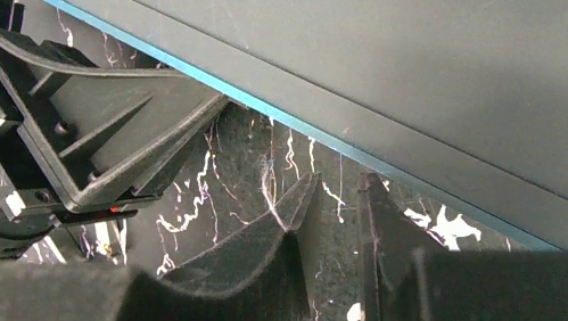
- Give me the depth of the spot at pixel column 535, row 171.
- Relative to the camera, the spot at pixel column 535, row 171 sits at a depth of 5 inches.
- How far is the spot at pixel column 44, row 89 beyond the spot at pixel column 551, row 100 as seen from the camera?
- Behind the spot at pixel column 551, row 100, at a greater camera distance, sits the spot at pixel column 44, row 89, by 5 inches.
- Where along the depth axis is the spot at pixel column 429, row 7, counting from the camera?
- The spot at pixel column 429, row 7 sits 5 inches from the camera.
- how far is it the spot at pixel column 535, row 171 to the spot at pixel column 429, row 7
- The estimated distance from the spot at pixel column 429, row 7 to the spot at pixel column 535, row 171 is 2 inches.
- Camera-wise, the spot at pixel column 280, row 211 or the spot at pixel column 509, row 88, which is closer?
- Between the spot at pixel column 280, row 211 and the spot at pixel column 509, row 88, the one that comes first in depth is the spot at pixel column 280, row 211.
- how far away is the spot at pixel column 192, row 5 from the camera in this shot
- The spot at pixel column 192, row 5 has a depth from the camera of 8 inches.
